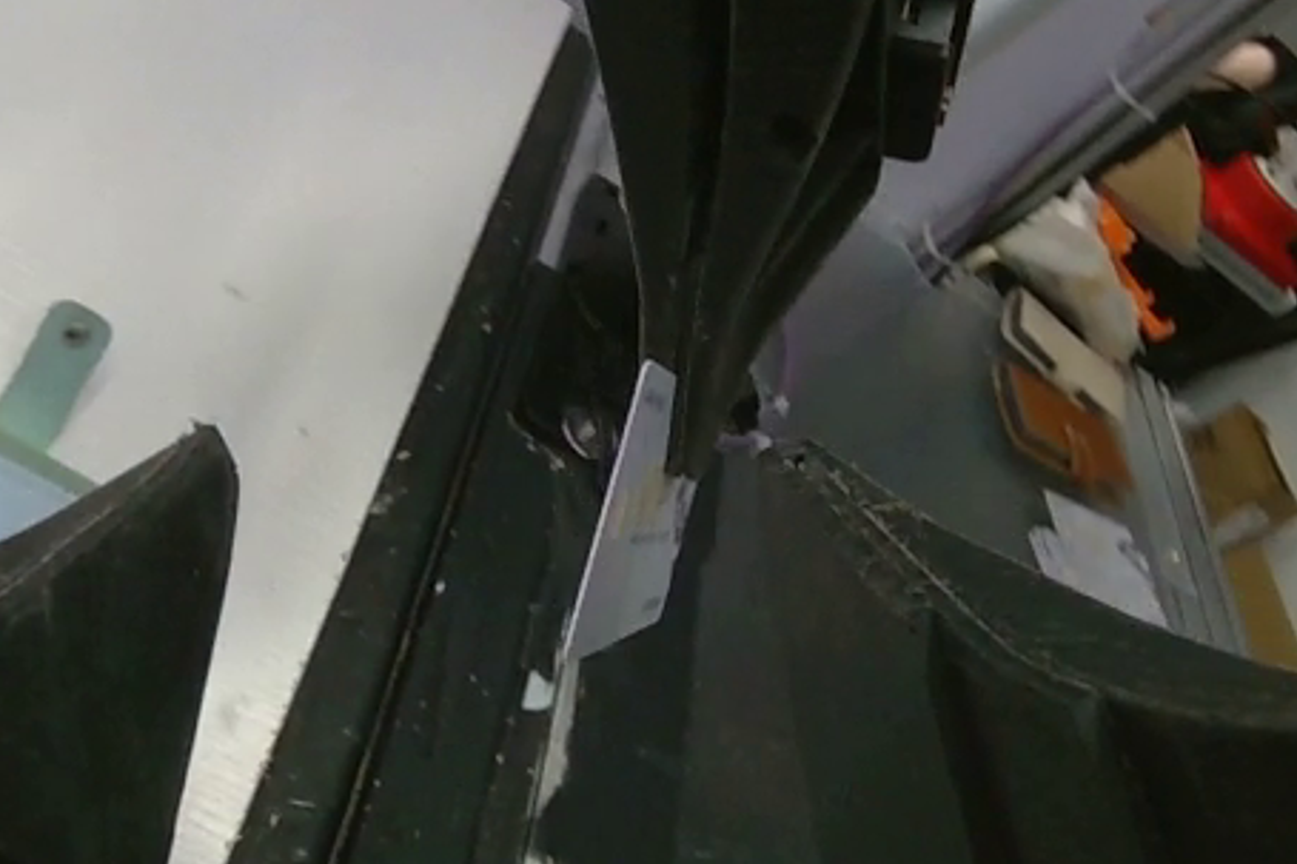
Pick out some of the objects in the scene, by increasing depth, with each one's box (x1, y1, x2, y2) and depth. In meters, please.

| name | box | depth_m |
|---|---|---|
| white paper sheet | [1029, 493, 1166, 627] | 0.719 |
| brown cardboard box | [1097, 128, 1203, 265] | 0.982 |

